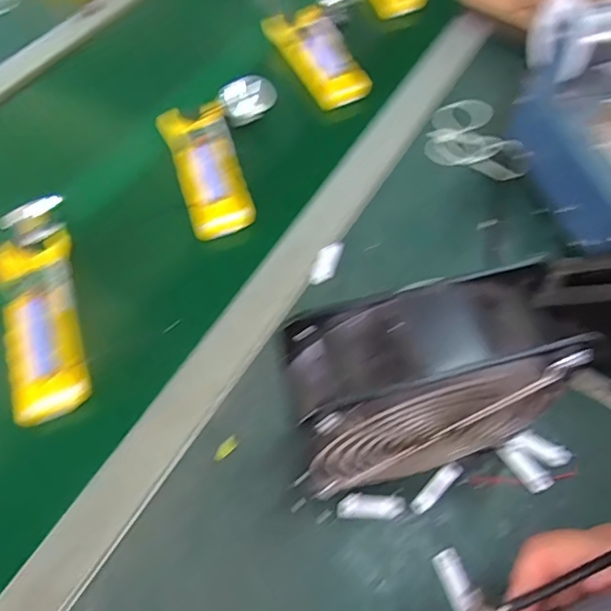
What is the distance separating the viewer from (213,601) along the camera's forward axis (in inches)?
12.41

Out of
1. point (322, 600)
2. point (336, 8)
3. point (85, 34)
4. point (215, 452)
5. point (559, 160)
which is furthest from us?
point (85, 34)

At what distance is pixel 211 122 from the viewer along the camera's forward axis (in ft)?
1.74

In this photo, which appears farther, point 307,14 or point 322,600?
point 307,14

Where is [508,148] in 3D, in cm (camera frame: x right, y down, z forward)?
(19.8, -15.3, 51.1)

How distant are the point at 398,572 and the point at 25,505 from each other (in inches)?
17.22

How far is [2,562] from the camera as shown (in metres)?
0.53

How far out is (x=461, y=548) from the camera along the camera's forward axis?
12.90 inches

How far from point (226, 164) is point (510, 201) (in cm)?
26.7

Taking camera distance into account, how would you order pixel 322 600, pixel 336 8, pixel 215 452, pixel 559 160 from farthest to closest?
1. pixel 336 8
2. pixel 559 160
3. pixel 215 452
4. pixel 322 600

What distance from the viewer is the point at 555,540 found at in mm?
248

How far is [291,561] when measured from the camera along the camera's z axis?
0.33 meters

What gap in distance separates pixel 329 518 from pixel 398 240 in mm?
246

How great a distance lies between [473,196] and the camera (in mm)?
487

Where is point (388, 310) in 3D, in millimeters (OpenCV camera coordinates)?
(40, 2, 255)

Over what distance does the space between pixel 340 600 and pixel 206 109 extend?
1.502ft

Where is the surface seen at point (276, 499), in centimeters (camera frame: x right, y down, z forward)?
(-1.9, 12.8, 34.5)

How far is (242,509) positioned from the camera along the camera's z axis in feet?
1.12

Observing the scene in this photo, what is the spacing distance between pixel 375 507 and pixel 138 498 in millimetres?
158

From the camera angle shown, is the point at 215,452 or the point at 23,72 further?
the point at 23,72

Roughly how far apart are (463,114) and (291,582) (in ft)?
1.52

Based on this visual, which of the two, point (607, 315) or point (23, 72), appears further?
point (23, 72)

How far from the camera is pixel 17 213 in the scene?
1.564 ft
